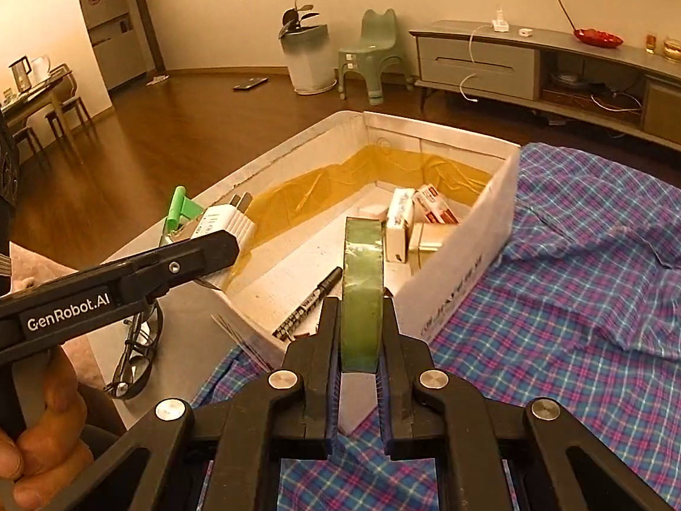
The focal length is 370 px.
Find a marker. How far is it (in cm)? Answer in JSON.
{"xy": [297, 315], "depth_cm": 36.0}
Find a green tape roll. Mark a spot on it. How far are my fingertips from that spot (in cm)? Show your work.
Where the fingertips would meet: pixel (358, 314), depth ≈ 12.9 cm
Green tape roll: pixel (363, 259), depth ≈ 9.7 cm
Ahead = object depth - fingertip depth = 9.7 - 12.9 = -3.2 cm
Right of the fingertips ≈ 0.1 cm
Down from the fingertips ≈ -2.4 cm
Straight-line distance = √(ahead² + right² + down²) = √((-3.2)² + 0.1² + (-2.4)²) = 4.0 cm
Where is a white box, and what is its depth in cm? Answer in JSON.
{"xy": [284, 265], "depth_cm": 44.5}
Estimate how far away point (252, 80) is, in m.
3.072
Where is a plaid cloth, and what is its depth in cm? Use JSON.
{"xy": [621, 305], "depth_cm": 29.6}
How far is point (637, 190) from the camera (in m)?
0.419
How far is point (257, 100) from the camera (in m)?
2.549
